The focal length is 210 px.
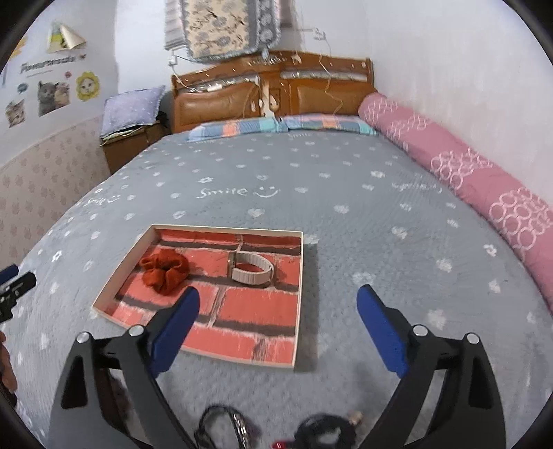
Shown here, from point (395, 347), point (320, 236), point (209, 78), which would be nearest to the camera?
point (395, 347)

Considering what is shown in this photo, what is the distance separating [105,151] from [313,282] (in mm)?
2160

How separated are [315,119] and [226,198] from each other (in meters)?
1.073

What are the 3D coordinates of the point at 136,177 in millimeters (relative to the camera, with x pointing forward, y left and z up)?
(794, 641, 226)

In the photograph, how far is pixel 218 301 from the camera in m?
0.299

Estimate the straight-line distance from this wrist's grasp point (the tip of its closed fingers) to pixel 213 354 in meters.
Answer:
0.147

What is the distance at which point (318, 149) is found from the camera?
922mm

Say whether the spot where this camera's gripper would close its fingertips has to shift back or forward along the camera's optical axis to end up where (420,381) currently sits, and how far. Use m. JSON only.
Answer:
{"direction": "back", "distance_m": 0.088}

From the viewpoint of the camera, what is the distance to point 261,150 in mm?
942

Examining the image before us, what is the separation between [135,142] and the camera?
1402 millimetres

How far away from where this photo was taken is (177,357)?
0.222m

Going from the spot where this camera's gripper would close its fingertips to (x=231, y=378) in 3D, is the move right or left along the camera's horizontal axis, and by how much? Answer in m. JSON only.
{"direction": "left", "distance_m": 0.056}

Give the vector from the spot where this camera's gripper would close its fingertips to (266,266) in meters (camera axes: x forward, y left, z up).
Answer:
(0.207, 0.018, -0.027)

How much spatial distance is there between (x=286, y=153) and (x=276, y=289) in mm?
708

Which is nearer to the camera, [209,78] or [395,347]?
[395,347]

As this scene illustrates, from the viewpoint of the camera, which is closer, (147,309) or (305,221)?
(147,309)

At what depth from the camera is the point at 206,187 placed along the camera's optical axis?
0.636m

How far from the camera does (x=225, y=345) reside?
0.241 meters

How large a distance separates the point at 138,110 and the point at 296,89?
1.339m

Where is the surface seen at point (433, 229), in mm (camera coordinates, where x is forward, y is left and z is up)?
(401, -365, -6)

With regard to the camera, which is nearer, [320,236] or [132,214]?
[320,236]

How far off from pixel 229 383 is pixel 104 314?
0.712 feet

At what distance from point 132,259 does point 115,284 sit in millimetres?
67

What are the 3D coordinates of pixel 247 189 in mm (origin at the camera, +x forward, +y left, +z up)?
(603, 85, 107)

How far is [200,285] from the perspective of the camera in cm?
32.4

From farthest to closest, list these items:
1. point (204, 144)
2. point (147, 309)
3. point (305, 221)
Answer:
point (204, 144) > point (305, 221) > point (147, 309)

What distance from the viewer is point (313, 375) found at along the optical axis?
0.205 m
